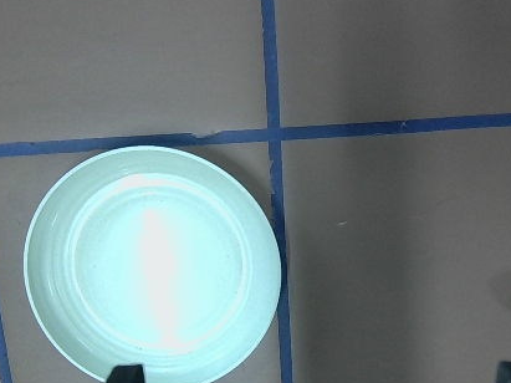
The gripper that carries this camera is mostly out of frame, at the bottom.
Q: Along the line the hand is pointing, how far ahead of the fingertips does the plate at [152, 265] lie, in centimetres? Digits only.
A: 30
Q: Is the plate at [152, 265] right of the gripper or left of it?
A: left
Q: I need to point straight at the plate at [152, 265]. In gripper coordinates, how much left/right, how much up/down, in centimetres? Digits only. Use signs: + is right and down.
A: [-12, 5]
